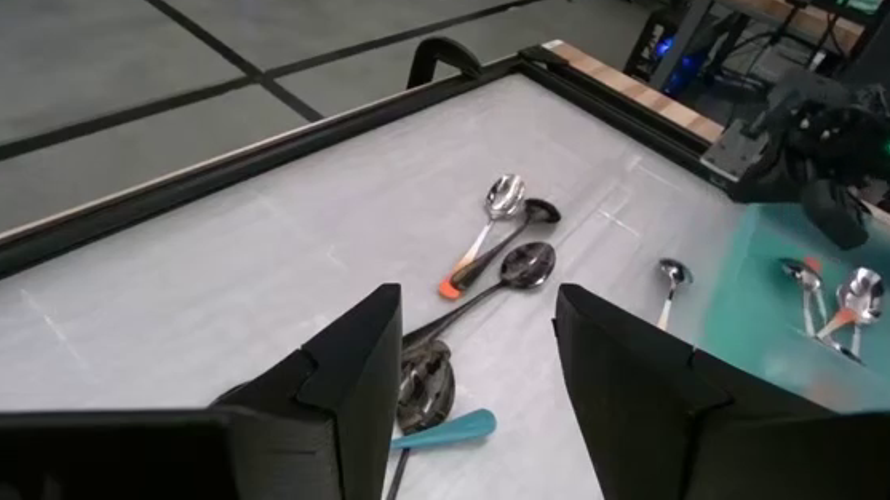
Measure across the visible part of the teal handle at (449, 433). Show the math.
Physical size ~ 6.1 cm
Endpoints: (405, 448), (495, 418)
Size in pixels = sqrt((495 - 405)**2 + (448 - 418)**2) = 95 px
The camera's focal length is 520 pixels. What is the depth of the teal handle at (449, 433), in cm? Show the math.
Distance from the camera = focal length * physical size / size in pixels = 520 * 6.1 / 95 = 33.4 cm
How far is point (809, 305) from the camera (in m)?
0.501
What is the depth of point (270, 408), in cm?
5.8
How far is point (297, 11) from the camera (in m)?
2.757
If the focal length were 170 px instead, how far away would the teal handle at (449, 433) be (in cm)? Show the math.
Distance from the camera = focal length * physical size / size in pixels = 170 * 6.1 / 95 = 10.9 cm
